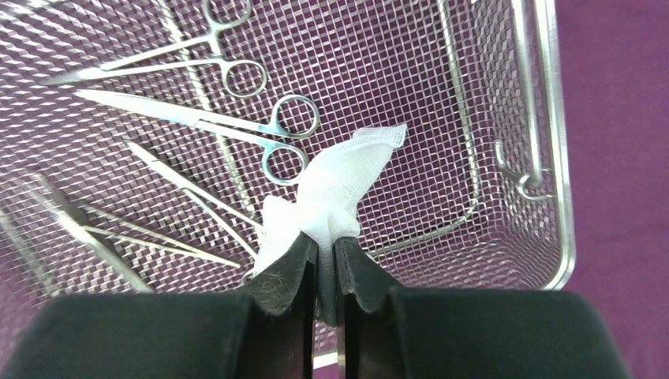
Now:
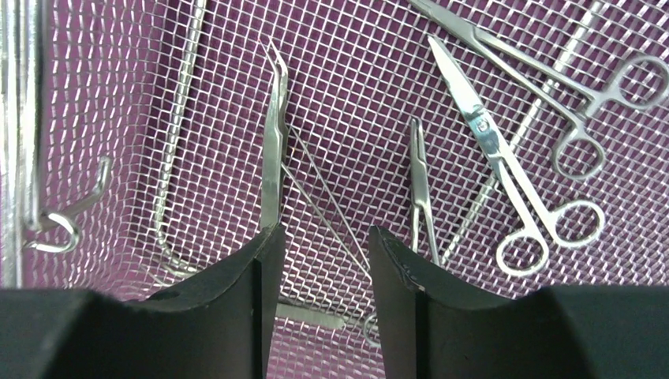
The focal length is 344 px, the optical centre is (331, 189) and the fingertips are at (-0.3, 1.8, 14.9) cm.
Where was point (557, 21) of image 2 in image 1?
[143, 20]
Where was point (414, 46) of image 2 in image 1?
[77, 106]
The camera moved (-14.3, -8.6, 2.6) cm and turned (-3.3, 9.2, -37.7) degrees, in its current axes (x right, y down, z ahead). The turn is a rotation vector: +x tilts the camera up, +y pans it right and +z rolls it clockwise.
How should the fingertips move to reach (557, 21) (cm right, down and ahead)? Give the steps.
Match in image 1: (143, 20)
Lens distortion: small
With the camera's turn undone = (143, 20) rotated by (3.3, -9.2, 37.7) degrees = (233, -128)
Parallax in x = 233 − 557 = -324 px
Pixels from centre = 233 − 331 = -98 px
Depth = (focal length × move right − pixels from centre × move ahead) ÷ parallax = (344 × (-14.3) − (-98) × 2.6) ÷ (-324) = (-4919.2 − (-254.8)) ÷ (-324) = -4664.4 ÷ (-324) = 14.4 cm
Right of the camera ≈ 9.6 cm
Down from the camera ≈ -7.1 cm
From the fingertips = (right, down, depth) − fingertips = (9.6, -7.1, 14.4) − (-0.3, 1.8, 14.9) = (9.9, -8.9, -0.5) cm
Between the fingers? no
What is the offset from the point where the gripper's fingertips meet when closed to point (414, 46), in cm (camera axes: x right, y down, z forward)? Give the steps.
Match in image 1: (77, 106)
Lens distortion: small
With the camera's turn undone = (77, 106) rotated by (3.3, -9.2, 37.7) degrees = (108, -106)
Parallax in x = 108 − 414 = -306 px
Pixels from centre = 108 − 331 = -223 px
Depth = (focal length × move right − pixels from centre × move ahead) ÷ parallax = (344 × (-14.3) − (-223) × 2.6) ÷ (-306) = (-4919.2 − (-579.8)) ÷ (-306) = -4339.4 ÷ (-306) = 14.2 cm
Right of the camera = (x − centre x) × depth ÷ focal length = (414 − 331) × 14.2 ÷ 344 = 3.4 cm
Down from the camera = (y − centre y) × depth ÷ focal length = (46 − 189) × 14.2 ÷ 344 = -5.9 cm
From the fingertips = (right, down, depth) − fingertips = (3.4, -5.9, 14.2) − (-0.3, 1.8, 14.9) = (3.7, -7.7, -0.7) cm
Between the fingers? no
